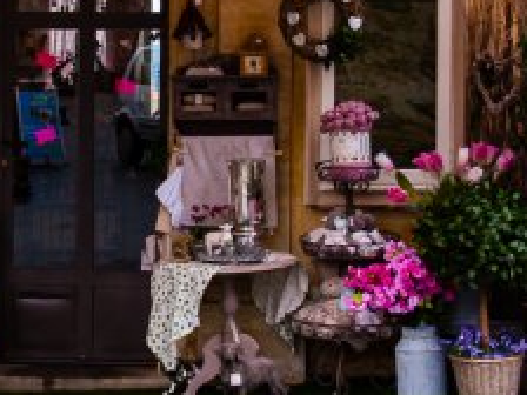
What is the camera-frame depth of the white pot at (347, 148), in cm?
988.3
